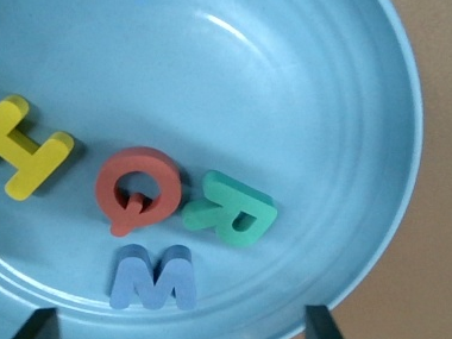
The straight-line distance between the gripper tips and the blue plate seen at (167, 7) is 0.107 m.
